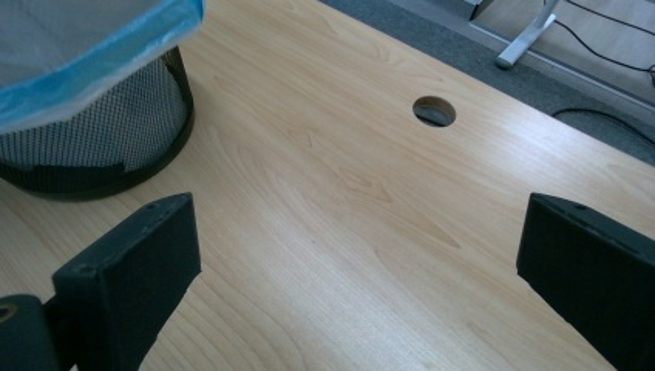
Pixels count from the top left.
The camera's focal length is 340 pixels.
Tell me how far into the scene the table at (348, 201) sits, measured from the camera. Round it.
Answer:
Approximately 32 cm.
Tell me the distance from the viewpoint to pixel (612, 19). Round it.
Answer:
Estimated at 164 cm.
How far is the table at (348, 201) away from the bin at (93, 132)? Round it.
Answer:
Estimated: 22 cm.
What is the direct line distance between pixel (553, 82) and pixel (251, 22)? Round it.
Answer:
Straight line: 139 cm.
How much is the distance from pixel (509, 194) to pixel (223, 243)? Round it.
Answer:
Close to 27 cm.
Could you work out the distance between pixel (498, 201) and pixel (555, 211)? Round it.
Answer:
roughly 27 cm
